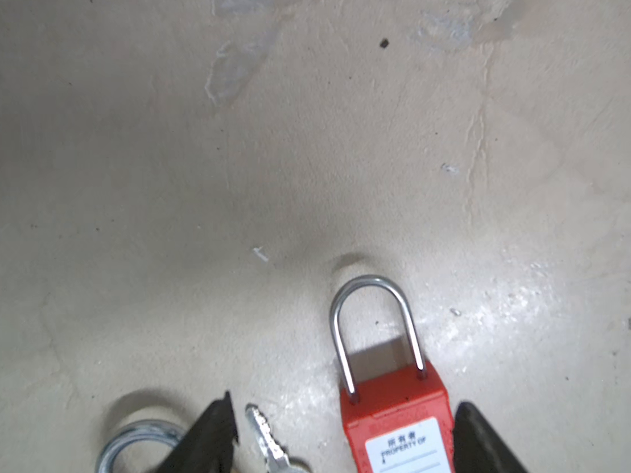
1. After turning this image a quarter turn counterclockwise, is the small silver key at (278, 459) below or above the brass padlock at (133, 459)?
Above
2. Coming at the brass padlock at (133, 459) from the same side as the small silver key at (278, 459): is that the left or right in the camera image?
Right
